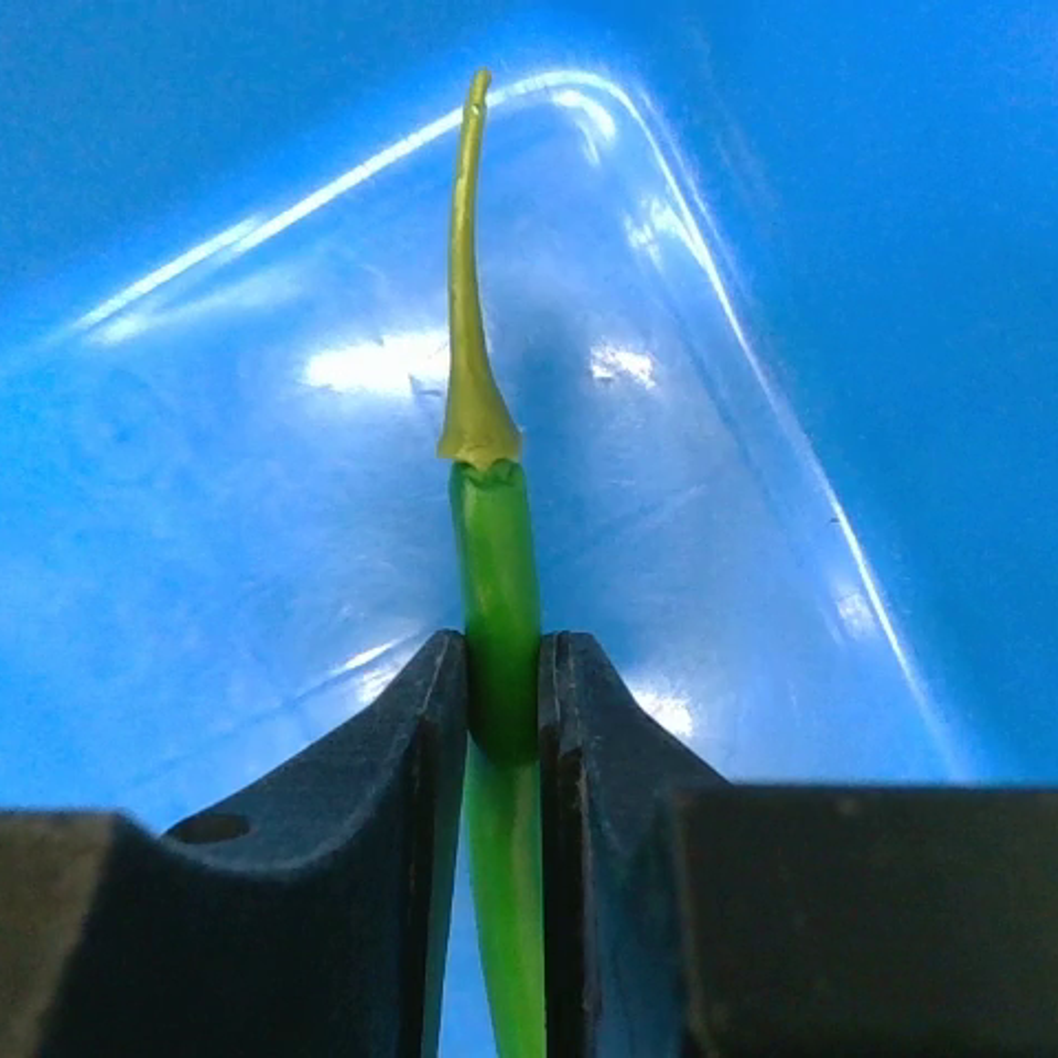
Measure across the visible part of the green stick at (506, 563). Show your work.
Real size ≈ 1.0 cm
Opposite edges: (458, 567), (533, 561)
Size in pixels = √((533 − 458)² + (567 − 561)²) = 75 px
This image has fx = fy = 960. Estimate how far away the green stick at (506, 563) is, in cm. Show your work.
Depth = focal length × real size / size in pixels = 960 × 1.0 / 75 = 12.8 cm
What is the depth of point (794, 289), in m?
0.174
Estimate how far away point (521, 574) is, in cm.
13.1
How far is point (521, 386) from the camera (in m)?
0.189
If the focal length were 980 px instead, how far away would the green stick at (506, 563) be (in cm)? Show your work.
Depth = focal length × real size / size in pixels = 980 × 1.0 / 75 = 13.1 cm
